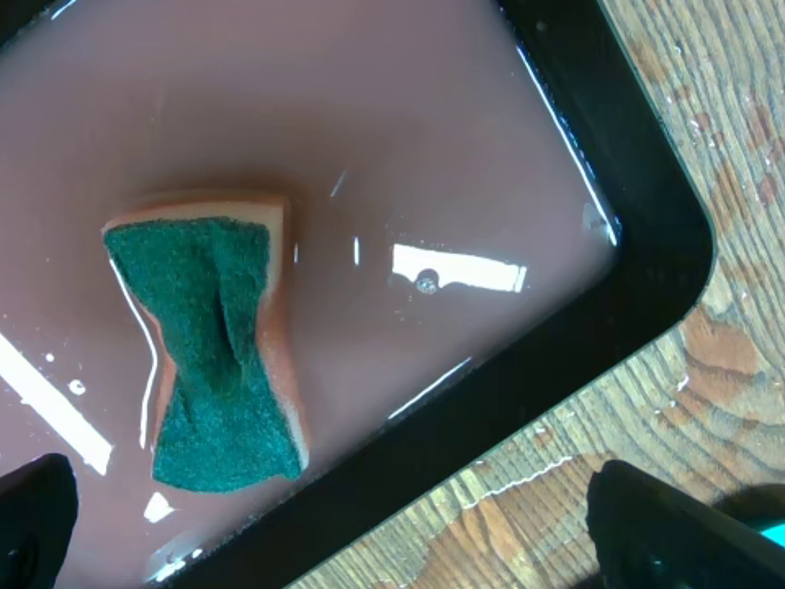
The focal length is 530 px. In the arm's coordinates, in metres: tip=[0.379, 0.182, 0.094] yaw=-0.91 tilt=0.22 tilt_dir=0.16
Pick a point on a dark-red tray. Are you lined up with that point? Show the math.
Dark-red tray: at (627, 148)
Spot straight below the gripper: (303, 322)
Gap right in the image ~ 0.094 m
Gap up in the image ~ 0.060 m
Image right, in the arm's axes = (cos(yaw), sin(yaw)) = (cos(-0.91), sin(-0.91)) = (0.614, -0.790)
Image up, in the arm's axes = (-sin(yaw), cos(yaw)) = (0.790, 0.614)
Move = gap right * image right + gap up * image up = 0.094 * (0.614, -0.790) + 0.060 * (0.790, 0.614) = (0.105, -0.037) m
Goal = tip + move = (0.379, 0.182) + (0.105, -0.037) = (0.484, 0.145) m
Length of the move = sqrt(0.105**2 + (-0.037)**2) = 0.111 m
Lined up (within 0.02 m)? 0.111 >= 0.02, so no
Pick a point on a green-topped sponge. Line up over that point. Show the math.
Green-topped sponge: at (215, 352)
Spot straight below the gripper: (303, 322)
Gap right in the image ~ -0.027 m
Gap up in the image ~ -0.001 m
Image right, in the arm's axes = (cos(yaw), sin(yaw)) = (cos(-0.91), sin(-0.91)) = (0.614, -0.790)
Image up, in the arm's axes = (-sin(yaw), cos(yaw)) = (0.790, 0.614)
Move = gap right * image right + gap up * image up = -0.027 * (0.614, -0.790) + (-0.001) * (0.790, 0.614) = (-0.017, 0.021) m
Goal = tip + move = (0.379, 0.182) + (-0.017, 0.021) = (0.362, 0.203) m
Length of the move = sqrt((-0.017)**2 + 0.021**2) = 0.027 m
Lined up already (within 0.02 m)? 0.027 >= 0.02, so no
